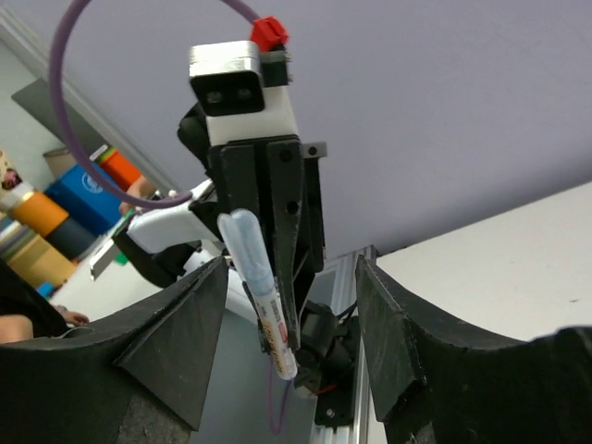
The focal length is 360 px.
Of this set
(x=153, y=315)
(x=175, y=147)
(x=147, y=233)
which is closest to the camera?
(x=153, y=315)

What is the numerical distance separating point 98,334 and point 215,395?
836 millimetres

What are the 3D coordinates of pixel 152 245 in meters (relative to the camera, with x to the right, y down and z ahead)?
(-0.212, 0.036, 0.509)

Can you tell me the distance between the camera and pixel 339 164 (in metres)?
0.724

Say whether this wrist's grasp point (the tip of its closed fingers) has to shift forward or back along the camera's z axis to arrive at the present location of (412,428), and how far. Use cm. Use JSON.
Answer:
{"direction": "back", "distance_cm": 7.3}

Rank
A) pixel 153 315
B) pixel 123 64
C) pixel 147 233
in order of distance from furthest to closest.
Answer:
pixel 123 64
pixel 147 233
pixel 153 315

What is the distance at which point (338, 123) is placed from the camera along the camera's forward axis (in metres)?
0.671

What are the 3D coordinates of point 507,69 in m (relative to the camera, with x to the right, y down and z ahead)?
(0.321, -0.237, 0.566)

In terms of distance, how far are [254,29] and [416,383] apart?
0.228m

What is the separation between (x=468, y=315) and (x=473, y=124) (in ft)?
1.066

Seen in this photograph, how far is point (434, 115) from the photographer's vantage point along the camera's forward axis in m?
0.631

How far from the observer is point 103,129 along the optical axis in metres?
0.739

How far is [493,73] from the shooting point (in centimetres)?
57.2

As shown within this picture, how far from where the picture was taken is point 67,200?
2474 millimetres

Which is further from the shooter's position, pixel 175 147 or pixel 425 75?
pixel 175 147

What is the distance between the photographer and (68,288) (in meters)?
2.209

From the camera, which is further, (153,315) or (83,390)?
(153,315)

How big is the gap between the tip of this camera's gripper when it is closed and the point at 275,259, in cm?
7.1

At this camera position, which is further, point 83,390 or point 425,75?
point 425,75

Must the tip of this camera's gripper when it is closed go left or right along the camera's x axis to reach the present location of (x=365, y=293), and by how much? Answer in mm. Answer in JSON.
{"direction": "right", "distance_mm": 27}

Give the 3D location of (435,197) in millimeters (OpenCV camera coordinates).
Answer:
(267, -46, 735)

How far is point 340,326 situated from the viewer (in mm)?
699

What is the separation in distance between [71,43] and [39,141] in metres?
2.372

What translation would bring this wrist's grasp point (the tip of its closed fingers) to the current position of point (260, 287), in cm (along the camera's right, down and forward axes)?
(-1.4, 1.1, 1.1)

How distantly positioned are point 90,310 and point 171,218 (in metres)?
1.955

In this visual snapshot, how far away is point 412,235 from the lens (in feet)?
2.641

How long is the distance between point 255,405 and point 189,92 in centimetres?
61.7
